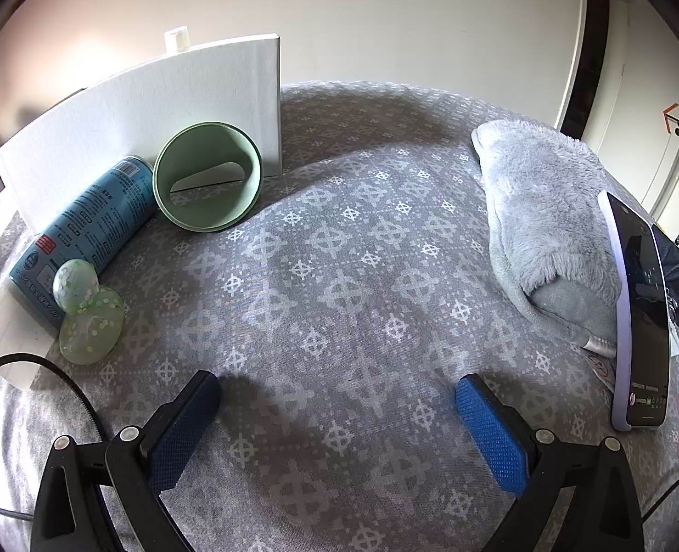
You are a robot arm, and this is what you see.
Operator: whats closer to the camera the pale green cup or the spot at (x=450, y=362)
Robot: the spot at (x=450, y=362)
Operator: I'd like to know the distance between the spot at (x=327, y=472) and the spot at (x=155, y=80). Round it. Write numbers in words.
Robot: twenty-five centimetres
